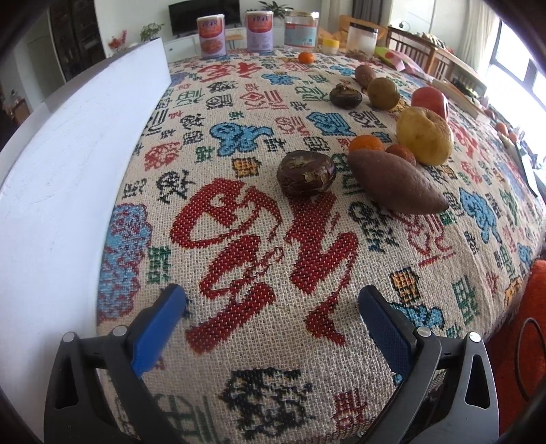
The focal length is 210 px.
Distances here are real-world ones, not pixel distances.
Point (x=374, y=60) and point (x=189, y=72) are 21.2 inches apart.
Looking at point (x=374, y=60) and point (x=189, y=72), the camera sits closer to point (x=189, y=72).
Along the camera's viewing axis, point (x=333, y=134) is 7.5 inches out.
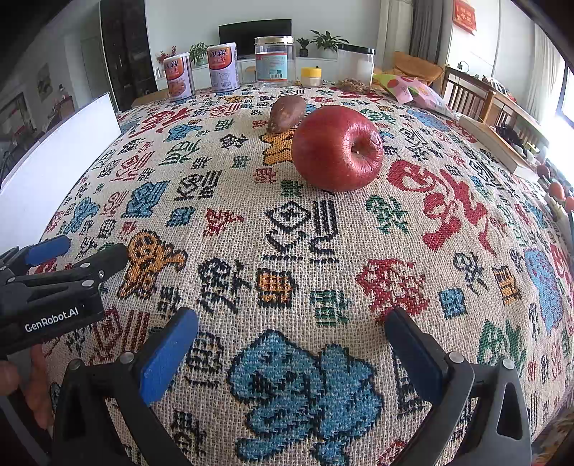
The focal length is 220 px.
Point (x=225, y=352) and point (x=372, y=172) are 5.8 inches apart.
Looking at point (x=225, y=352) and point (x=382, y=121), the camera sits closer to point (x=225, y=352).
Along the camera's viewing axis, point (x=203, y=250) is 5.3 inches out.
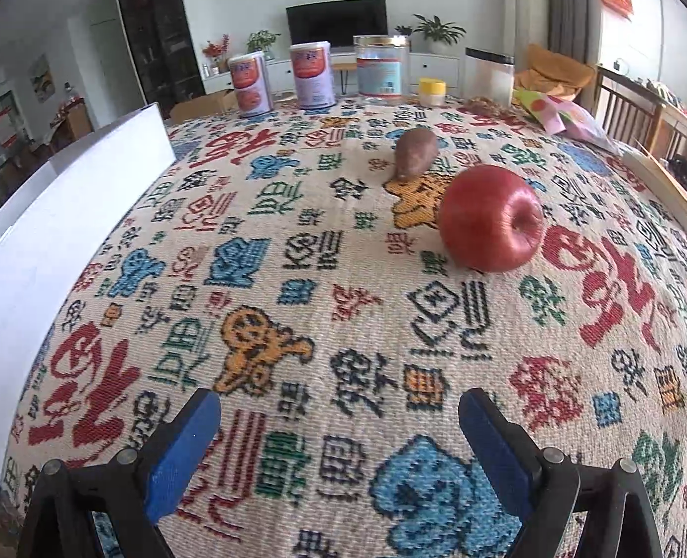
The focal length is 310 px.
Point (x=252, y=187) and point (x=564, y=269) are 11.1 inches apart.
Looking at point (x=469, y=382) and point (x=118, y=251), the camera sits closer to point (x=469, y=382).
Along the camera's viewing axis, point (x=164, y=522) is 3.7 inches out.
